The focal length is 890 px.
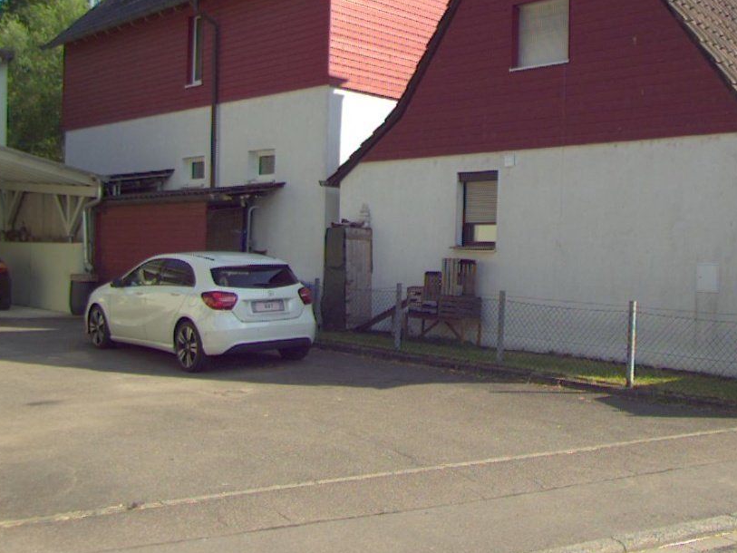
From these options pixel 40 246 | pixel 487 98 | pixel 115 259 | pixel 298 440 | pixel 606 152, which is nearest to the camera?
pixel 298 440

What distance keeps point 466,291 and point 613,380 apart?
3026 mm

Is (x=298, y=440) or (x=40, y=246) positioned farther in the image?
(x=40, y=246)

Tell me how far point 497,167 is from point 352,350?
3.36 metres

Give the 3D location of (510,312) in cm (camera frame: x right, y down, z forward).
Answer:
(202, 49, 1256)

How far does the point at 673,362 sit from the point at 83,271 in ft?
41.5

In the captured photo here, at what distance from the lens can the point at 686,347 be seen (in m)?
10.5

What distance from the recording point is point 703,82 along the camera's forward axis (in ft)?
33.7

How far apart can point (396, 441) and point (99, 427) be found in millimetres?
2989

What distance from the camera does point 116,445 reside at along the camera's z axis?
7973 mm

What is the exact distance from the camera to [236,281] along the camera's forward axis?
38.4ft

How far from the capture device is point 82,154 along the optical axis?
22.7 meters

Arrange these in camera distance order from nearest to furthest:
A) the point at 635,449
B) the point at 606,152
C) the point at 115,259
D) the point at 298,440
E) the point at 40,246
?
the point at 635,449 → the point at 298,440 → the point at 606,152 → the point at 115,259 → the point at 40,246

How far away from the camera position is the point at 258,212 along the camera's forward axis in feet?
56.5

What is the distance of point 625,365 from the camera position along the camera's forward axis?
967 cm

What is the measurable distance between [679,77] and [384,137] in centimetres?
516

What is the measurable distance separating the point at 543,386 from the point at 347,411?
2348 millimetres

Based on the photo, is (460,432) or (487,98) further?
(487,98)

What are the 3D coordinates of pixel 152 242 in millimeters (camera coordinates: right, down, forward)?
(-4118, -639, 17479)

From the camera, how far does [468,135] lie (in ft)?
42.7

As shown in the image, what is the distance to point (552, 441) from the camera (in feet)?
25.9

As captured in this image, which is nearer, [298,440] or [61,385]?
[298,440]

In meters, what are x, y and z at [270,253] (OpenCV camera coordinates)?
(-1.82, -0.42, 16.94)
